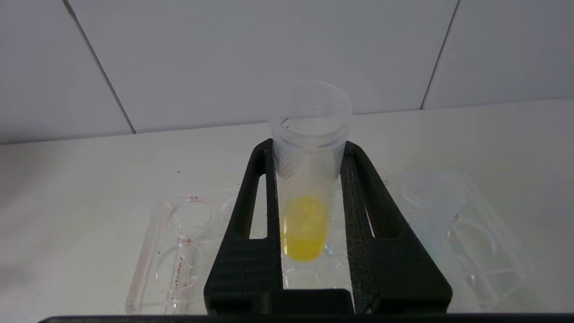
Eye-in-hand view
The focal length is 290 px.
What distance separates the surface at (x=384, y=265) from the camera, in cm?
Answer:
That's 7.1 cm.
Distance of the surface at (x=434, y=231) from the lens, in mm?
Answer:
Depth: 276 mm.
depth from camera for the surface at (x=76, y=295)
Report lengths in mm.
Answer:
The depth is 246 mm.
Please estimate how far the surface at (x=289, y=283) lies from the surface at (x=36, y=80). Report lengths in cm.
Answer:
Approximately 36.1 cm.
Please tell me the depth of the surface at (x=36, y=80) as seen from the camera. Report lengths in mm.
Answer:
Maybe 331 mm.
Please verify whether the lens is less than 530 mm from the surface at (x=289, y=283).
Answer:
yep
